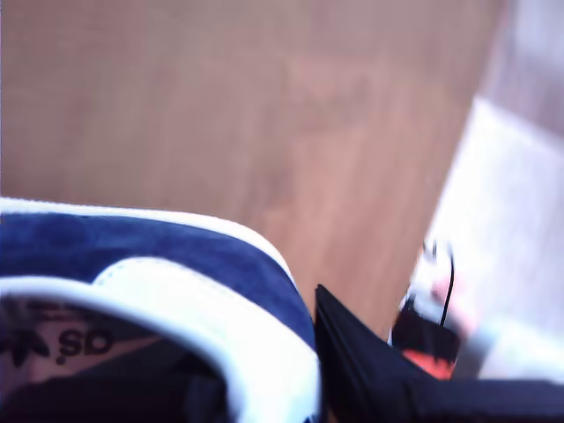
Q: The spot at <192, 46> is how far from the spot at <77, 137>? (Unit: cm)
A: That's roughly 6 centimetres.
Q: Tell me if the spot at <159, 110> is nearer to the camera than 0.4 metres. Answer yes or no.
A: Yes
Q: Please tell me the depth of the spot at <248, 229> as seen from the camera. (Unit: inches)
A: I'd estimate 8 inches.
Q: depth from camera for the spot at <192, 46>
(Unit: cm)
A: It's roughly 17 centimetres from the lens.
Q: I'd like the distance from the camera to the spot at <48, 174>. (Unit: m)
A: 0.17 metres or so.
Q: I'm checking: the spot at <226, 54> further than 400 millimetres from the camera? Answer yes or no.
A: No
